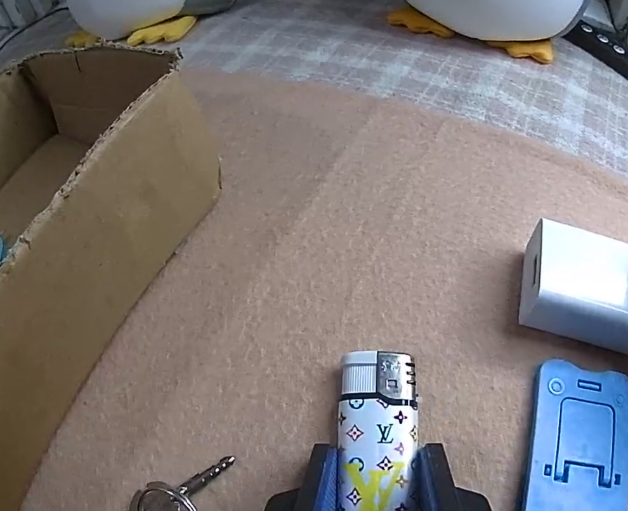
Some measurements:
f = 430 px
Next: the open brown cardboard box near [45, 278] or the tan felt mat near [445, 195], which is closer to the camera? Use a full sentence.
The nearer to the camera, of the open brown cardboard box near [45, 278] and the tan felt mat near [445, 195], is the open brown cardboard box.
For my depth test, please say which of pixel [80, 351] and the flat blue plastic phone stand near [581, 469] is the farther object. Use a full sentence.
Comparing the flat blue plastic phone stand near [581, 469] and pixel [80, 351], the more distant object is pixel [80, 351].
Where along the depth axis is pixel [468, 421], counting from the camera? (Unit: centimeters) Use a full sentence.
From the lens, pixel [468, 421] is about 12 centimeters away.
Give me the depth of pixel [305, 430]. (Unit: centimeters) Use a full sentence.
Pixel [305, 430] has a depth from the camera of 12 centimeters.
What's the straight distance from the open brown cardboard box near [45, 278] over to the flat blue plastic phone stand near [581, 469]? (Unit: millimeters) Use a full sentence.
The actual distance between the open brown cardboard box near [45, 278] and the flat blue plastic phone stand near [581, 469] is close to 167 millimeters.
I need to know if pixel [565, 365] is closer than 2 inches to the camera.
nope
